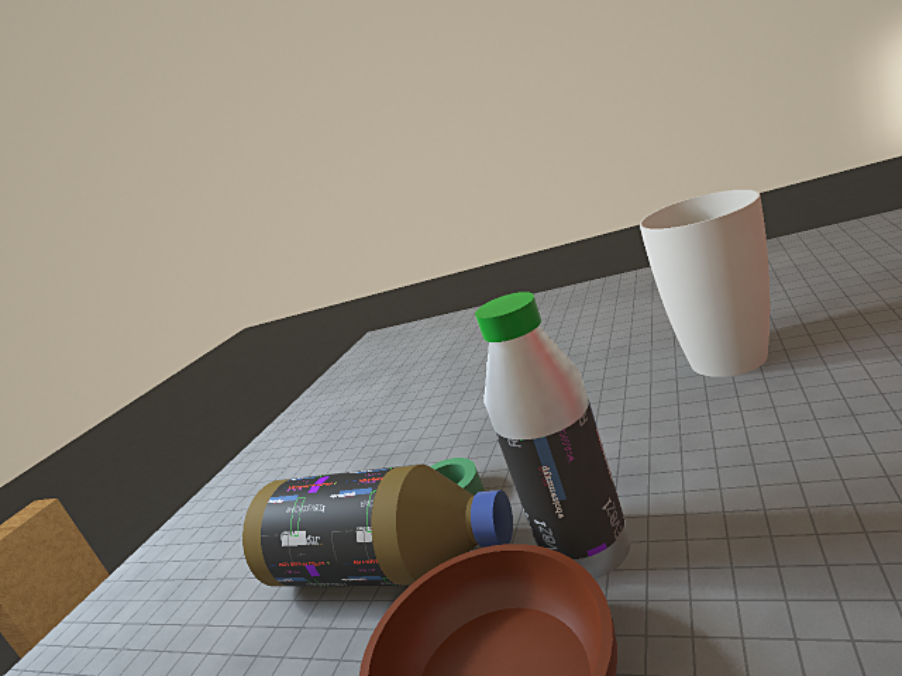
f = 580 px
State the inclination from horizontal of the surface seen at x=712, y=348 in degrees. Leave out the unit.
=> 80
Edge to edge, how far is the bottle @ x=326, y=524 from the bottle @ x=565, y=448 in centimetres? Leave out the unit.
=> 1.0
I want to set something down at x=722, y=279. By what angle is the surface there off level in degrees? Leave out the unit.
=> 86
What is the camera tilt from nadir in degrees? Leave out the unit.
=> 72
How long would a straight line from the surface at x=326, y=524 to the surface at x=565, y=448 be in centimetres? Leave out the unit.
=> 14.9
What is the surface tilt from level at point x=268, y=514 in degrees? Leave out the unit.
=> 32
